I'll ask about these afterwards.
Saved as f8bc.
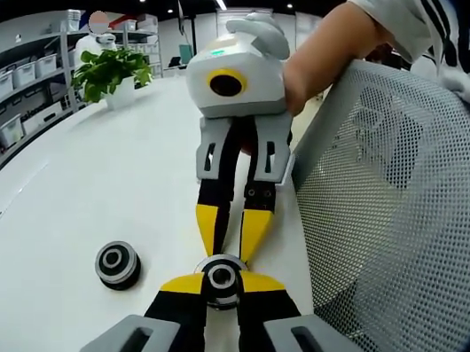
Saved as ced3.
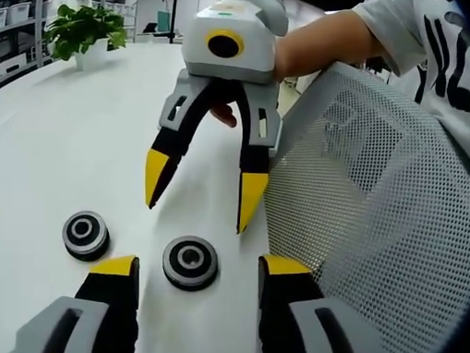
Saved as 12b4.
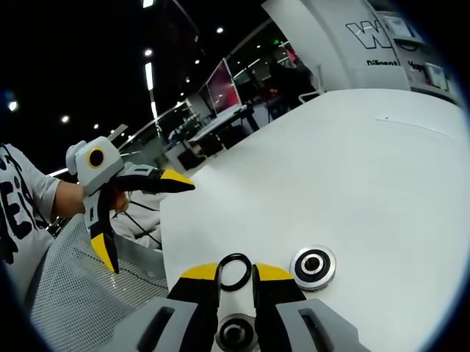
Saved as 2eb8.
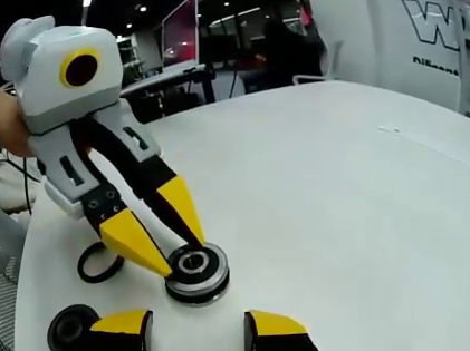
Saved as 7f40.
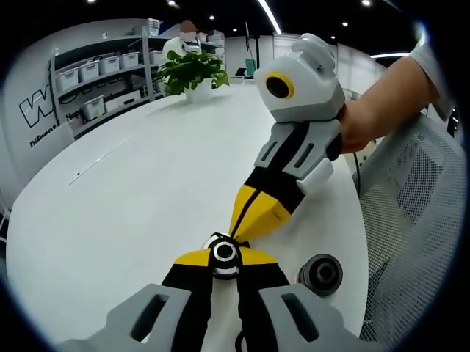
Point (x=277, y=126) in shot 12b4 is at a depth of 21.6 inches.
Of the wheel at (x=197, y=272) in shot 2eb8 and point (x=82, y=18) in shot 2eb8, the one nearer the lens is the wheel at (x=197, y=272) in shot 2eb8.
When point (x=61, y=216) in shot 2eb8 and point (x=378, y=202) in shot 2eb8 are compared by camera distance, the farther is point (x=61, y=216) in shot 2eb8.
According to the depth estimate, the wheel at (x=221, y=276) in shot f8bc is 4.7 inches from the camera.
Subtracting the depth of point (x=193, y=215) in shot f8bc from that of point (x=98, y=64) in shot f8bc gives 12.7 inches.
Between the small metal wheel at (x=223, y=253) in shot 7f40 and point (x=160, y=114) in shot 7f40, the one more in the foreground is the small metal wheel at (x=223, y=253) in shot 7f40.
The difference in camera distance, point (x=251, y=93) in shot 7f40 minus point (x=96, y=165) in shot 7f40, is 26.4 inches.
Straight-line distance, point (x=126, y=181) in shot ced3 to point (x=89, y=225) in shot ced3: 3.1 inches.
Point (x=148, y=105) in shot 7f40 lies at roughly 33.9 inches from the camera.
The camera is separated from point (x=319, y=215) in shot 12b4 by 6.5 inches.
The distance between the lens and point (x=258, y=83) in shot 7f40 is 4.9 inches.
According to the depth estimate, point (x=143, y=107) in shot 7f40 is 34.2 inches from the camera.
